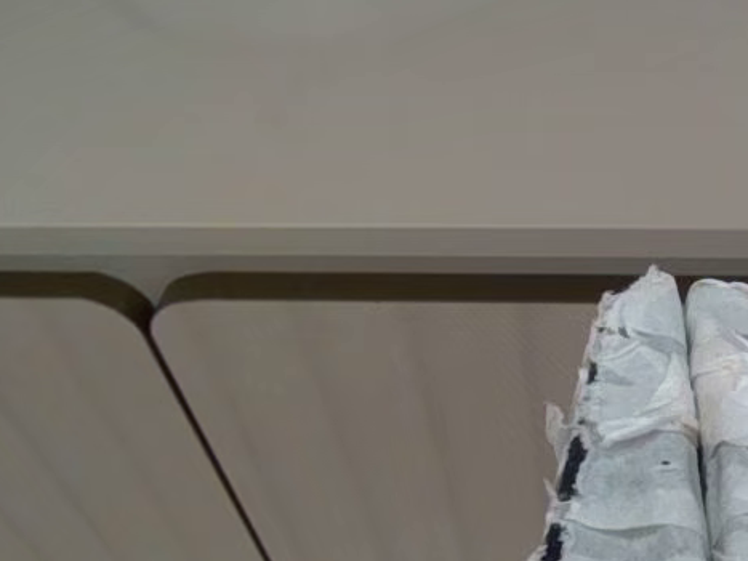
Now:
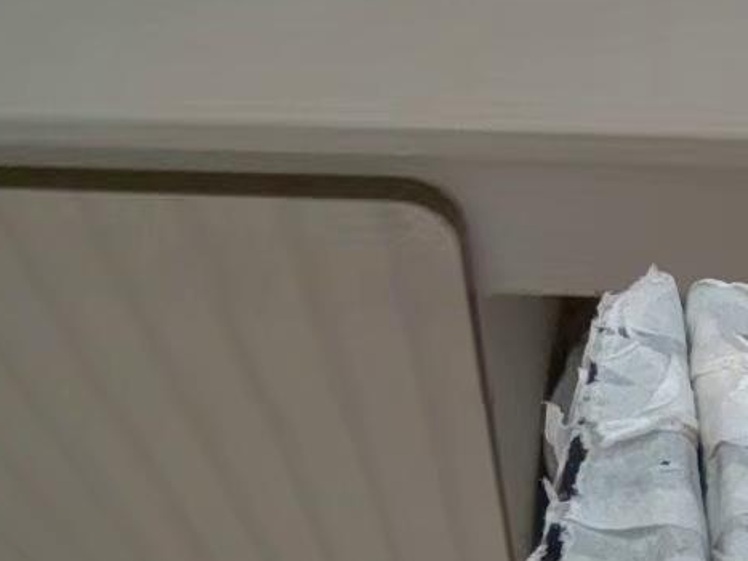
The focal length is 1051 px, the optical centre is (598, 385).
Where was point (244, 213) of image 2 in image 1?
out of view
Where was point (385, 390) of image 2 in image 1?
out of view
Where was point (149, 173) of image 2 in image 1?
out of view
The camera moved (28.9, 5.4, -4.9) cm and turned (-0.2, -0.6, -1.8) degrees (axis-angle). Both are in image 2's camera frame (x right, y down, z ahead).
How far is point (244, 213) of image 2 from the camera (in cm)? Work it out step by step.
Same point in image 1: out of view, so can't triangulate
Depth ≈ 44.6 cm
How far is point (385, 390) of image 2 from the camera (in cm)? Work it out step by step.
Same point in image 1: out of view, so can't triangulate
Depth ≈ 53.3 cm
